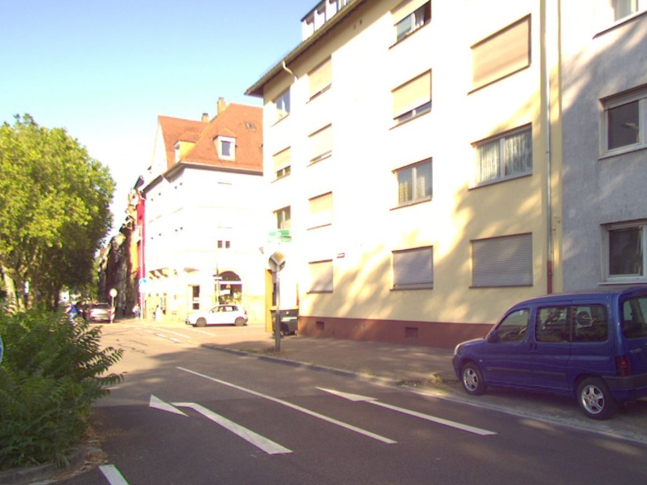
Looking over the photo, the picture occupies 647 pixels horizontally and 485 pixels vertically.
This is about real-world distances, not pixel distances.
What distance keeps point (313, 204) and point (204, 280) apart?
22.2 m

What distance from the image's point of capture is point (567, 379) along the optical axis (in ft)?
28.7

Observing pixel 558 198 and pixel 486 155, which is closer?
pixel 558 198

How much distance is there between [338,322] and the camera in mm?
24845

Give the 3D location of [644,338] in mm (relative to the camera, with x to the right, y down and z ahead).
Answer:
(4324, 1248, 8094)

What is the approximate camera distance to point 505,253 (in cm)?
1662

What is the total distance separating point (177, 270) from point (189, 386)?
3808 centimetres

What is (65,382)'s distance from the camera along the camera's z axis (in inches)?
263

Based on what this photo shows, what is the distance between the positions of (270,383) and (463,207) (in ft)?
27.9

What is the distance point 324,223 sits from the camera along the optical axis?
2651 cm

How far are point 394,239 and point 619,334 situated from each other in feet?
44.2

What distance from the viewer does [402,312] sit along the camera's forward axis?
68.0 feet

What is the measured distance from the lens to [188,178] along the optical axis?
156 feet

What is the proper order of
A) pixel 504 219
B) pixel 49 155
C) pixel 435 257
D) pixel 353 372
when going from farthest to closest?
1. pixel 49 155
2. pixel 435 257
3. pixel 504 219
4. pixel 353 372

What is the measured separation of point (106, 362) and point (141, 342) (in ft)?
72.6

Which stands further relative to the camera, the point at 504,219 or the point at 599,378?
the point at 504,219

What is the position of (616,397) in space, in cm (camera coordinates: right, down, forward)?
(395, 203, 806)

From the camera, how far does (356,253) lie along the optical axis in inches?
934

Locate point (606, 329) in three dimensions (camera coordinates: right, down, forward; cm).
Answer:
(408, 121, 869)

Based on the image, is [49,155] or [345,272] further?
[49,155]

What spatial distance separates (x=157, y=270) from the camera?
52.8 m

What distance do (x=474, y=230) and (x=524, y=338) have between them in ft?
27.7

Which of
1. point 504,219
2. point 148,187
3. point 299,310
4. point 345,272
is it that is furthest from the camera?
point 148,187
